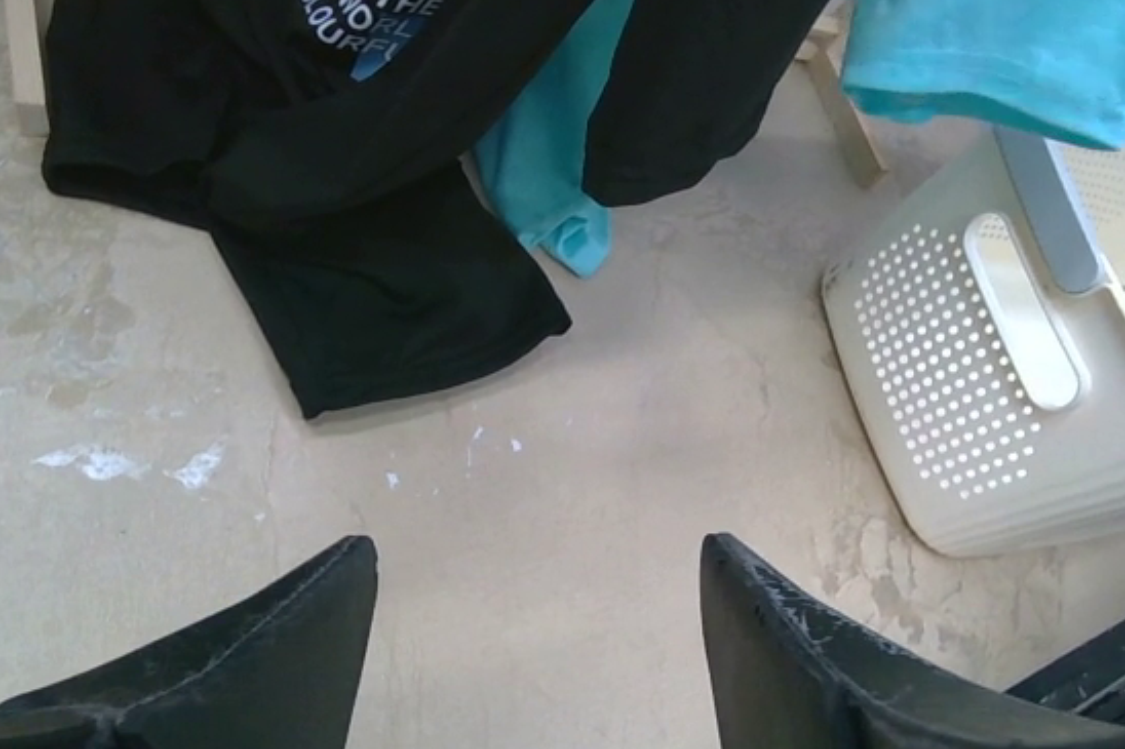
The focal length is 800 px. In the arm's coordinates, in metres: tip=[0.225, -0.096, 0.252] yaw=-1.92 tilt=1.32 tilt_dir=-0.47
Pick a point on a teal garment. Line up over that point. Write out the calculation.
Teal garment: pixel (532, 152)
Going straight down, the gripper lands at: (320, 703)
Offset right in the image ≈ 0.071 m
Offset up in the image ≈ 0.302 m
Image right, in the arm's axes = (cos(yaw), sin(yaw)) = (cos(-1.92), sin(-1.92)) = (-0.342, -0.940)
Image up, in the arm's axes = (-sin(yaw), cos(yaw)) = (0.940, -0.342)
Move = offset right × image right + offset up × image up = 0.071 × (-0.342, -0.940) + 0.302 × (0.940, -0.342) = (0.260, -0.170) m
Target = tip + move = (0.225, -0.096) + (0.260, -0.170) = (0.485, -0.266) m
Distance to move = √(0.260² + (-0.170)²) = 0.311 m
Lined up before the move (within 0.02 m)? 0.311 ≥ 0.02, so no
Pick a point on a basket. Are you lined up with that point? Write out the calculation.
Basket: pixel (1029, 319)
Going straight down, the gripper lands at: (320, 703)
Offset right in the image ≈ 0.324 m
Offset up in the image ≈ 0.196 m
Image right, in the arm's axes = (cos(yaw), sin(yaw)) = (cos(-1.92), sin(-1.92)) = (-0.342, -0.940)
Image up, in the arm's axes = (-sin(yaw), cos(yaw)) = (0.940, -0.342)
Move = offset right × image right + offset up × image up = 0.324 × (-0.342, -0.940) + 0.196 × (0.940, -0.342) = (0.073, -0.372) m
Target = tip + move = (0.225, -0.096) + (0.073, -0.372) = (0.298, -0.468) m
Distance to move = √(0.073² + (-0.372)²) = 0.379 m
Lined up (within 0.02 m)? 0.379 ≥ 0.02, so no
